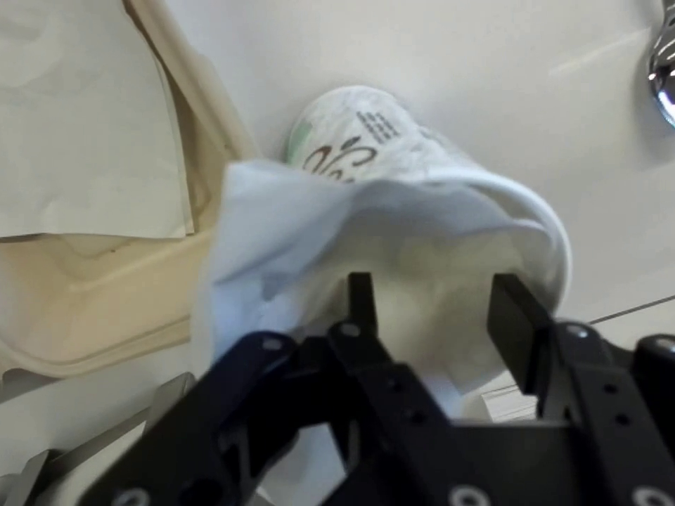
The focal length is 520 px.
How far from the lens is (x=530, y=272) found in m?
0.156

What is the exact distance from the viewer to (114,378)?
1.001ft

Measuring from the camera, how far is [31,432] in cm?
32.5

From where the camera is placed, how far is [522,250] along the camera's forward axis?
0.505ft

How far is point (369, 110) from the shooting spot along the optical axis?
19.1cm

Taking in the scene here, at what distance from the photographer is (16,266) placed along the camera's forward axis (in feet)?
0.808

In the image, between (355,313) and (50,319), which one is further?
(50,319)

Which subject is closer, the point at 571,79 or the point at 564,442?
the point at 564,442

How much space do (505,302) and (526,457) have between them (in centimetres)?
7.2

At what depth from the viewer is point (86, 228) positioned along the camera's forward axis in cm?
24.9

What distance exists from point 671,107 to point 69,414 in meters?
0.360

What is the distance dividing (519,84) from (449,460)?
196mm

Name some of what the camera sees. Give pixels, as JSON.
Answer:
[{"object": "white paper towel", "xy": [276, 217]}]

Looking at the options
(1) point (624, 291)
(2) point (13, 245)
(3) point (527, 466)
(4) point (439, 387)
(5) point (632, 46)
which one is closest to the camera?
(3) point (527, 466)

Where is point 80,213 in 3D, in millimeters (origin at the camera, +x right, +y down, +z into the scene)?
(-122, -19, 245)

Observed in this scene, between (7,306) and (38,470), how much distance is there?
145mm

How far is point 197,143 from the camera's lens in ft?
0.765

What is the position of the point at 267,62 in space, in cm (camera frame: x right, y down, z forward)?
(-2.9, -8.0, 21.8)
